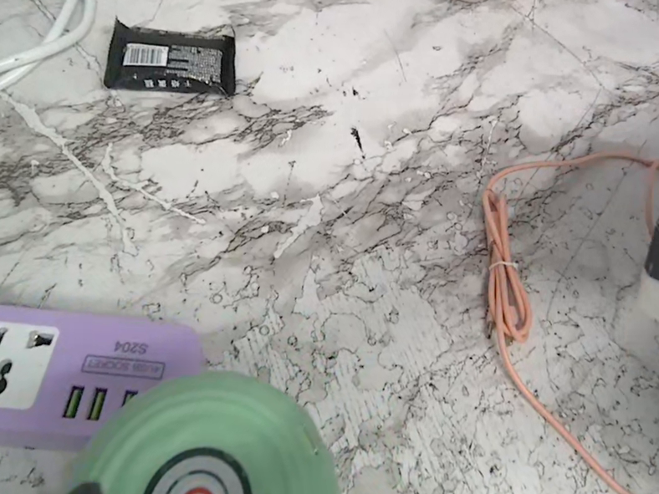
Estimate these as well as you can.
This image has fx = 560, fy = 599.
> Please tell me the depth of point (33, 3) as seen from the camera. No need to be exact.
15 in
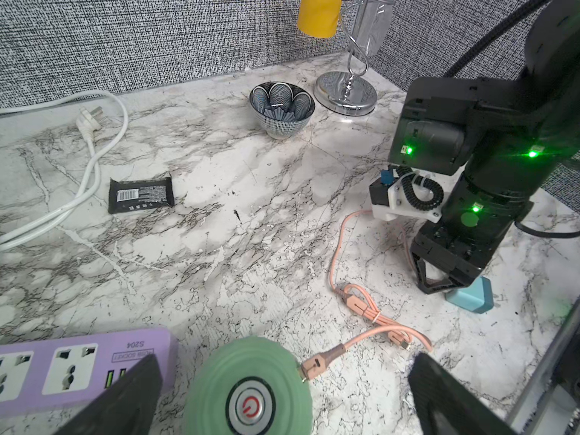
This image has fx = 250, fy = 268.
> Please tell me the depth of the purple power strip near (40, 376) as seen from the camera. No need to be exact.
8 in
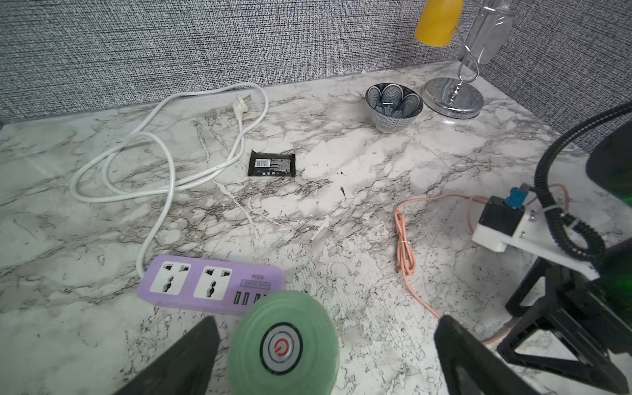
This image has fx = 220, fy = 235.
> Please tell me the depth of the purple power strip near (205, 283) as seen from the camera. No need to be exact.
10 in
